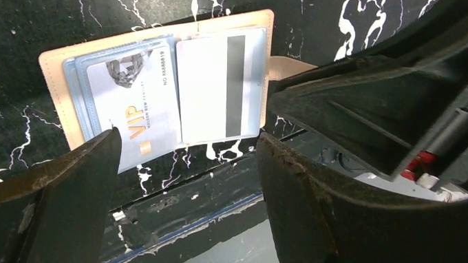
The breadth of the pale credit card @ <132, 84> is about 5.6cm.
